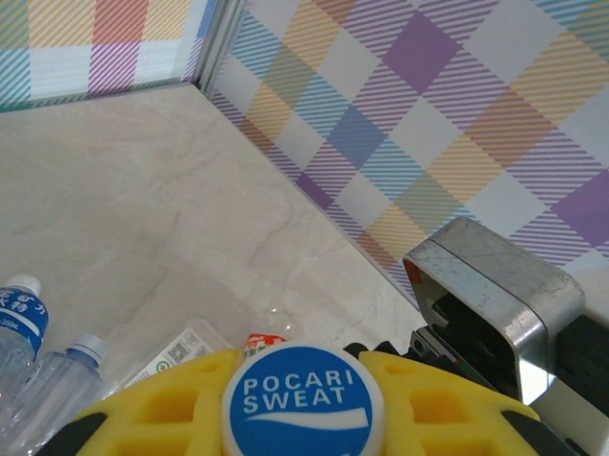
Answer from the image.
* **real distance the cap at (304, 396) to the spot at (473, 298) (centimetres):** 5
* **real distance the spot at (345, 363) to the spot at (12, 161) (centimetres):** 55
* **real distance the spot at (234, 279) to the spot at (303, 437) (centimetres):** 47
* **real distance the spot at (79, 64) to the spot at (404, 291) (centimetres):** 69
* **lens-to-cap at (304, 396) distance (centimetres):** 7
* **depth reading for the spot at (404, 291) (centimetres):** 77
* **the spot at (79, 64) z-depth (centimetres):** 56
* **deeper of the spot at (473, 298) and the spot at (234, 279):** spot at (234, 279)
